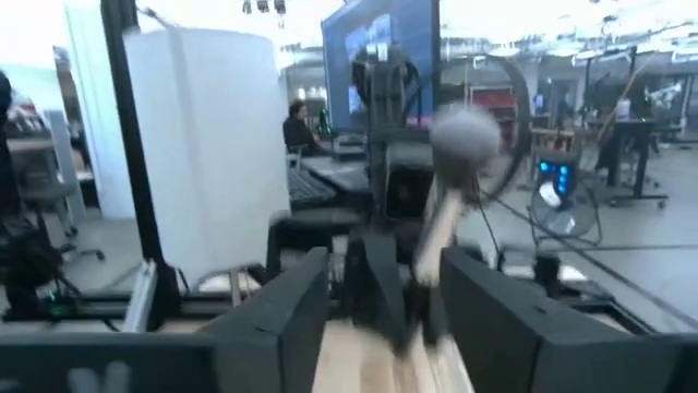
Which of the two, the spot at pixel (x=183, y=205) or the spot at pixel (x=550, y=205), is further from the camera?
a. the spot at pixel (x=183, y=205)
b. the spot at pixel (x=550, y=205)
b
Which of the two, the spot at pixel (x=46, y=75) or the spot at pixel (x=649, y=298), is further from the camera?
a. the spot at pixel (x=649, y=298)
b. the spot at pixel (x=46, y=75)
b
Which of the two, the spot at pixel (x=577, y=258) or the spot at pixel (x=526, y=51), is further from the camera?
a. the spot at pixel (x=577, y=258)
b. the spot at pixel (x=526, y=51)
b
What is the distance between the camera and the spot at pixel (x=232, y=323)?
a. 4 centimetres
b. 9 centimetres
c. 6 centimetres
c
